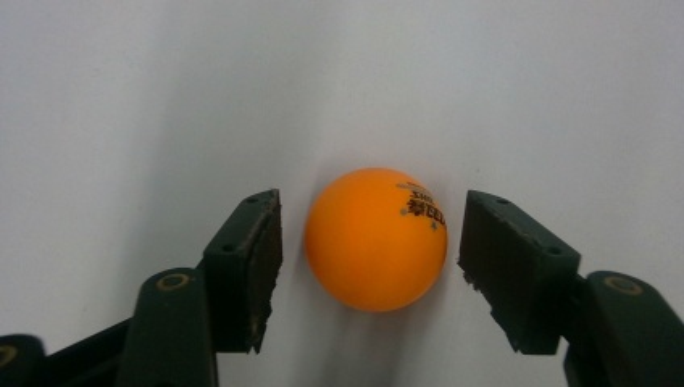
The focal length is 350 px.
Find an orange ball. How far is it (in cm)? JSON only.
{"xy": [376, 226], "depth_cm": 8.8}
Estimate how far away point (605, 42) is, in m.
0.122
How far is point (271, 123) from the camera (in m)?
0.135
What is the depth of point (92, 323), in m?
0.139
